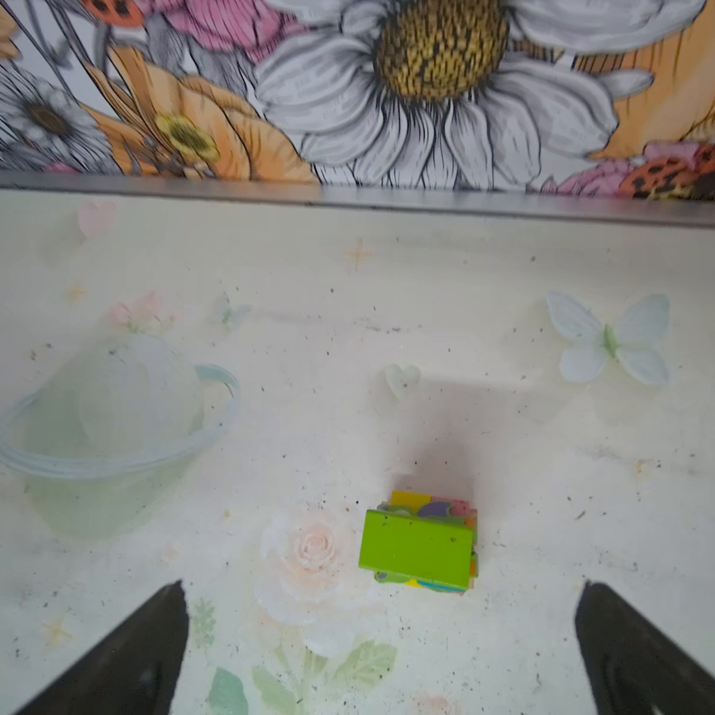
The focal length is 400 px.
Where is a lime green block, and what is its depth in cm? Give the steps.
Location: (412, 547)
Opposite edges: (362, 539), (471, 559)
Apparent size = sqrt((471 - 362)^2 + (559 - 539)^2) = 111 px
Actual size ≈ 6.0 cm
Distance from the camera = focal length * actual size / apparent size = 400 * 6.0 / 111 = 21.6 cm
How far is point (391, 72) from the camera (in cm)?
33.1
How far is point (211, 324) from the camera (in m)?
0.42
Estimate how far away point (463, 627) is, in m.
0.31
